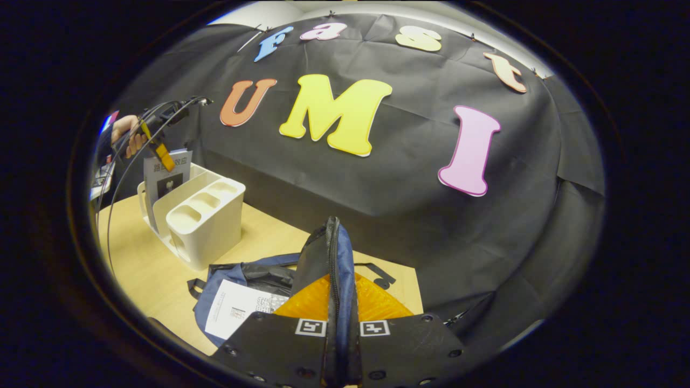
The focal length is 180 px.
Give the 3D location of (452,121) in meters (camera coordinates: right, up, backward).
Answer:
(0.326, 0.296, -0.385)

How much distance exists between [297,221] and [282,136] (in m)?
0.367

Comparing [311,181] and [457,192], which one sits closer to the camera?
[457,192]

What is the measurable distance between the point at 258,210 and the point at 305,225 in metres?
0.233

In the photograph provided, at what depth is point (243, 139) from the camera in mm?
626

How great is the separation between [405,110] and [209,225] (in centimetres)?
61.8

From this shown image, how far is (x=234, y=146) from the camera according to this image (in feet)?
2.119

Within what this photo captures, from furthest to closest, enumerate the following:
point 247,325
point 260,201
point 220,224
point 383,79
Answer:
point 260,201
point 383,79
point 220,224
point 247,325

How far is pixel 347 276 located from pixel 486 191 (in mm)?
488

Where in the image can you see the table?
(140,269)

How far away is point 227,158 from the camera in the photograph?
0.670 m

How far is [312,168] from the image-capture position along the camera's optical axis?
22.14 inches

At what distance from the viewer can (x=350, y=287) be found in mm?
109

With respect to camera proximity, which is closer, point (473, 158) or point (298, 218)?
point (473, 158)

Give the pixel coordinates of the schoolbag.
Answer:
[337, 264]

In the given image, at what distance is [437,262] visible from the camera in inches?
21.36

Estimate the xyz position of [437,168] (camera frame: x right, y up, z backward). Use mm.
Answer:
(266, 131, -427)

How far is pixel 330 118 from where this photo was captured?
508mm

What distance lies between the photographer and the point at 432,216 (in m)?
0.482
